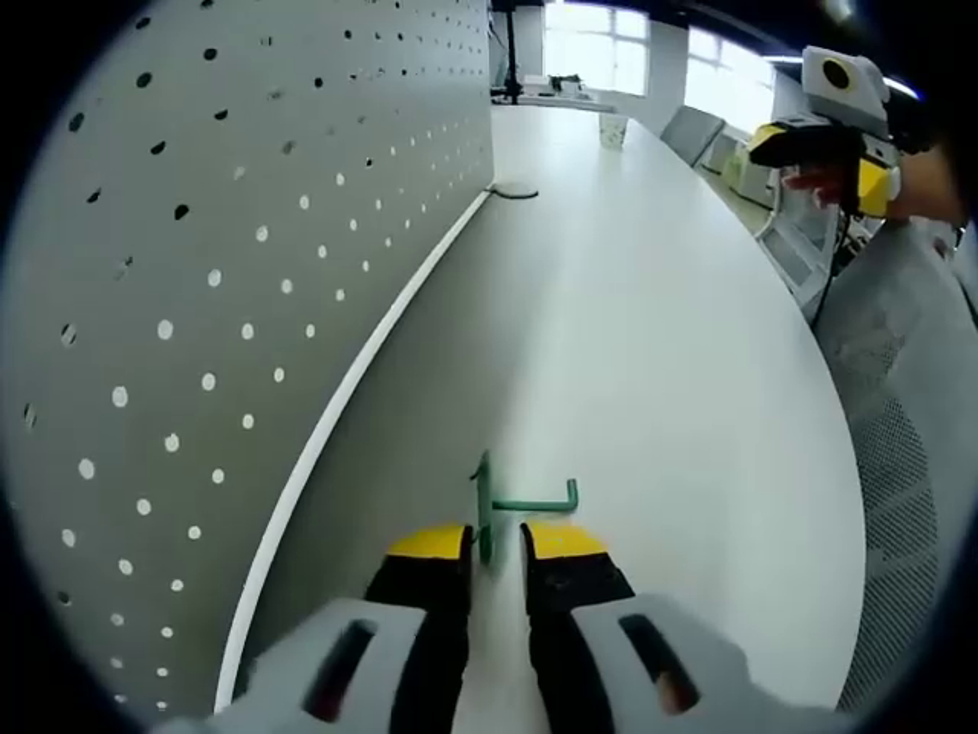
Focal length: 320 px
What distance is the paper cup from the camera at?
Close to 52.8 cm.
